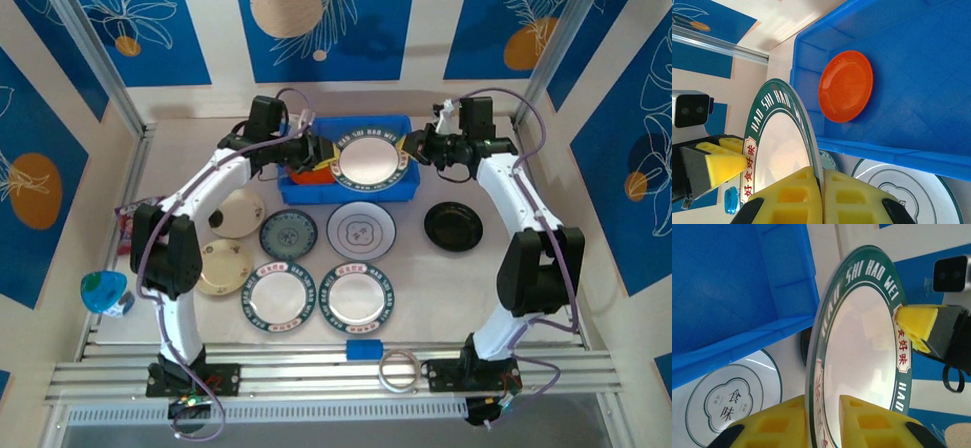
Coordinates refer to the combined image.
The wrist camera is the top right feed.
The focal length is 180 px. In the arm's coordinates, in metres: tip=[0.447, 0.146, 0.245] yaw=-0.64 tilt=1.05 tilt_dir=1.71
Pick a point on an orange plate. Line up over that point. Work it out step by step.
Orange plate: at (845, 86)
Where the gripper would land: (929, 164)
Error right in the image ≈ -0.181 m
Error up in the image ≈ 0.146 m
Image right, in the arm's axes = (cos(yaw), sin(yaw)) = (cos(-0.64), sin(-0.64)) = (0.802, -0.597)
Image up, in the arm's axes = (-sin(yaw), cos(yaw)) = (0.597, 0.802)
Move = error right × image right + error up × image up = -0.181 × (0.802, -0.597) + 0.146 × (0.597, 0.802) = (-0.058, 0.225) m
Target = tip + move = (0.447, 0.146) + (-0.058, 0.225) = (0.389, 0.371) m
Length of the move = √((-0.058)² + 0.225²) = 0.232 m
Lined up before moving (within 0.02 m)? 0.232 ≥ 0.02, so no
